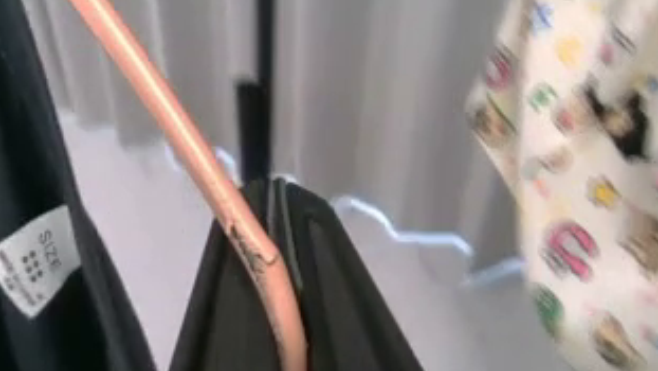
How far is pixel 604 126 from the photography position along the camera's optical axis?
0.639m

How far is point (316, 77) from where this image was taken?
4.949 ft

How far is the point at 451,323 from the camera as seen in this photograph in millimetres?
1459

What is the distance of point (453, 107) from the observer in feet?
4.666

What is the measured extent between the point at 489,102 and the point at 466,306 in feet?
2.579

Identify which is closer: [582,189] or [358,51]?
[582,189]

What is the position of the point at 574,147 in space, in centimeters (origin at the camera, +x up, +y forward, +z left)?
(3.3, 66.2, -21.6)

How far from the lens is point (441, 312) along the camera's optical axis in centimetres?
147.7

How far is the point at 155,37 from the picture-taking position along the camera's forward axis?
1573 mm

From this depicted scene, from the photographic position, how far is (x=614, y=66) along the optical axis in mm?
605

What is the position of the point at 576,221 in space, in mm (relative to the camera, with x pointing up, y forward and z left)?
(-34, 666, -221)

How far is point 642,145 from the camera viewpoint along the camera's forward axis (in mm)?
620

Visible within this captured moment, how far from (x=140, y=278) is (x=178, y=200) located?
27.3cm

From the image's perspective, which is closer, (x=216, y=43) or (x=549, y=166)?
(x=549, y=166)

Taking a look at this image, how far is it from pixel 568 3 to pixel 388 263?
3.210ft

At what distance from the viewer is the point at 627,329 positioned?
1.913ft

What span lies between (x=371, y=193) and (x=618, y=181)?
103.6cm

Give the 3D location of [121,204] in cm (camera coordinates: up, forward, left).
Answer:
(-4.6, 167.0, 52.4)

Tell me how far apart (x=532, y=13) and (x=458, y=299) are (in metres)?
0.895

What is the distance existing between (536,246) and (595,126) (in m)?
0.125

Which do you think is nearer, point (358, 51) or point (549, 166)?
point (549, 166)
